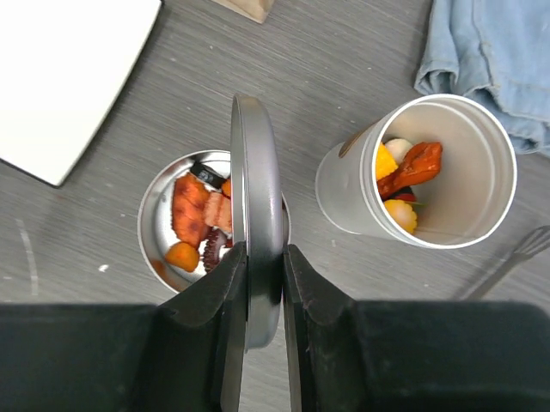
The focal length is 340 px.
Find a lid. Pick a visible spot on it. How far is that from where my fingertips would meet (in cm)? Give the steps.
Where the fingertips would meet: pixel (265, 250), depth ~ 14.9 cm
Lid: pixel (256, 210), depth ~ 12.3 cm
Ahead = object depth - fingertip depth = 12.3 - 14.9 = -2.6 cm
Right of the fingertips ~ -0.3 cm
Down from the fingertips ~ -1.8 cm
Total distance = sqrt(ahead**2 + right**2 + down**2) = sqrt((-2.6)**2 + (-0.3)**2 + (-1.8)**2) = 3.2 cm
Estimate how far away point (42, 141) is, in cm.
32.3
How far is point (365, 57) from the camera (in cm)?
37.7
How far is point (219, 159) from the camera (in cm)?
32.3
